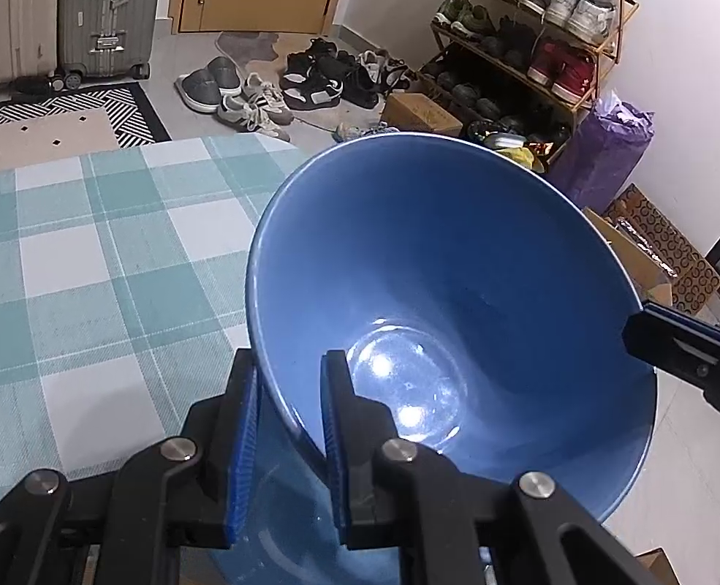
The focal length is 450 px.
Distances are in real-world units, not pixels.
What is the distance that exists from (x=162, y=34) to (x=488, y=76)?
168.7 centimetres

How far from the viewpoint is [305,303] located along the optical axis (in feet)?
0.565

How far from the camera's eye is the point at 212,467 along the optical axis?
0.247 feet

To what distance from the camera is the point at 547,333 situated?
0.205 meters

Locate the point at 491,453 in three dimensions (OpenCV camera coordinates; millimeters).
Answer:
(61, 73, 189)

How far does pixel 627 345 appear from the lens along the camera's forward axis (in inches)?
6.58

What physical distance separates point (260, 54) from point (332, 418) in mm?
2375

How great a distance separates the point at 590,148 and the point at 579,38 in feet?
1.303

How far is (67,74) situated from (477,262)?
1.769 metres

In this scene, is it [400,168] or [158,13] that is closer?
[400,168]

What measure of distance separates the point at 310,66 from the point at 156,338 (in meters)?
1.816

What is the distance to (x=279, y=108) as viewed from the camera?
160.8cm

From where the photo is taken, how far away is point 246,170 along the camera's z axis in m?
0.586

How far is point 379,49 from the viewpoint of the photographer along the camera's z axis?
2376 mm

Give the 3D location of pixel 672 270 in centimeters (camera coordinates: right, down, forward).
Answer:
(128.1, -4.5, 149.7)

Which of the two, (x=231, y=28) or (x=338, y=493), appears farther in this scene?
(x=231, y=28)

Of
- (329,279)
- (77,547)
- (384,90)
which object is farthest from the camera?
(384,90)

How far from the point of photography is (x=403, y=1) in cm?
219.6

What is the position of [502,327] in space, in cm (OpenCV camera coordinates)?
(7.1, 1.8, 21.4)

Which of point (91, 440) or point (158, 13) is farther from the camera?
point (158, 13)

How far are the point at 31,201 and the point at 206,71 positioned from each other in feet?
4.693

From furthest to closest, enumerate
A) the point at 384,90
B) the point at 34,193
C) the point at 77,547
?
the point at 384,90
the point at 34,193
the point at 77,547

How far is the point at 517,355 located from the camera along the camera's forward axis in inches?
8.22
